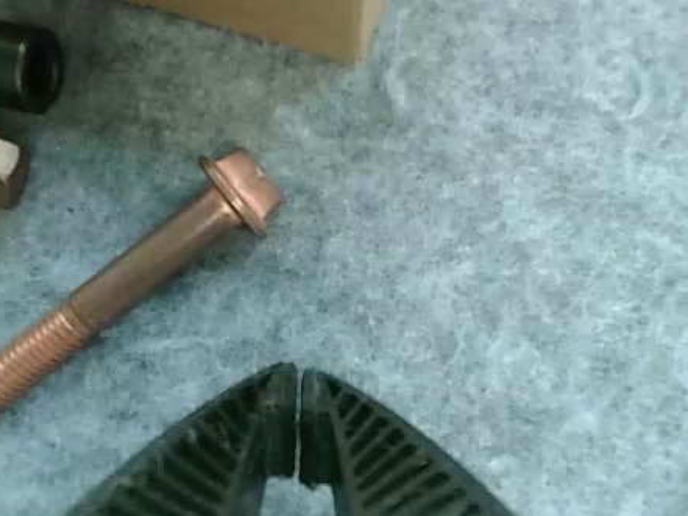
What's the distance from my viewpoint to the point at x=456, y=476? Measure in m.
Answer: 0.097 m
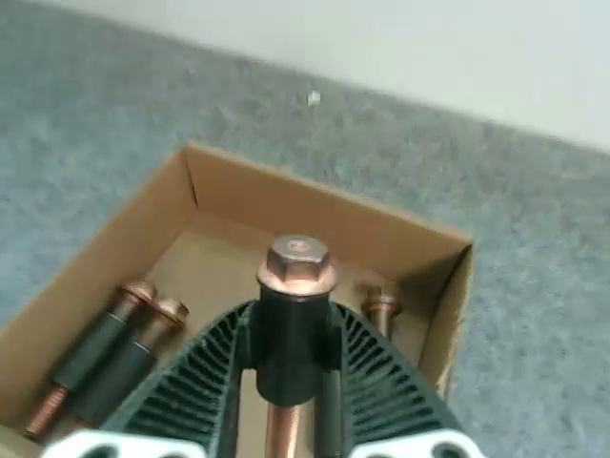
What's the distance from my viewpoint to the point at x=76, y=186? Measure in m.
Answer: 0.274 m
